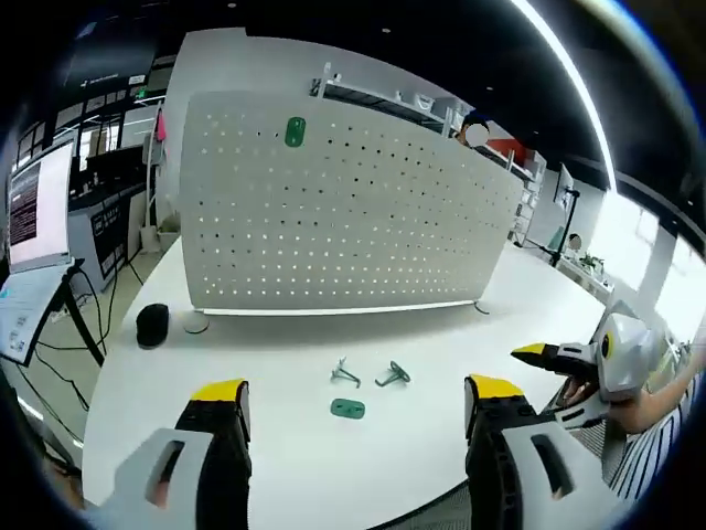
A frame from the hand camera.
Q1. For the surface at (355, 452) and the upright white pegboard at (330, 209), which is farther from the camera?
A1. The upright white pegboard at (330, 209)

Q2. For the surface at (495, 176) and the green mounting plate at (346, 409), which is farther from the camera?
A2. The surface at (495, 176)

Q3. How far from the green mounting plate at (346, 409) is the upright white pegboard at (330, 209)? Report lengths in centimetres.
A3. 28.9 centimetres

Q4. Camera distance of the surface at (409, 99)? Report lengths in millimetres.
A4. 2150 millimetres

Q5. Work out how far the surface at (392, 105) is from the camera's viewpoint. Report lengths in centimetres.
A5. 209.8 centimetres

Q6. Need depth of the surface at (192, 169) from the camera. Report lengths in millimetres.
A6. 249 millimetres

